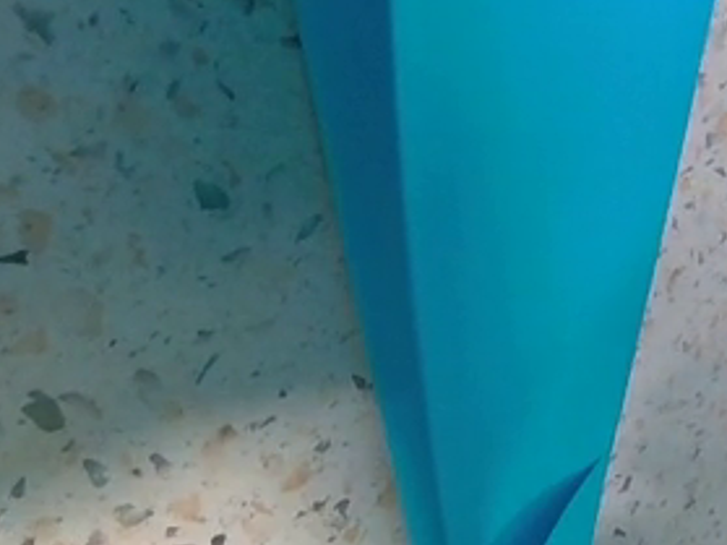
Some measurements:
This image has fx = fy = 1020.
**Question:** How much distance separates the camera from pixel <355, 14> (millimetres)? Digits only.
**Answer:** 105

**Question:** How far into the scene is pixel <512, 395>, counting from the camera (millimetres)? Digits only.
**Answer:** 138

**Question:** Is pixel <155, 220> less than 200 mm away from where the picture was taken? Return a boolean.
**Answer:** True

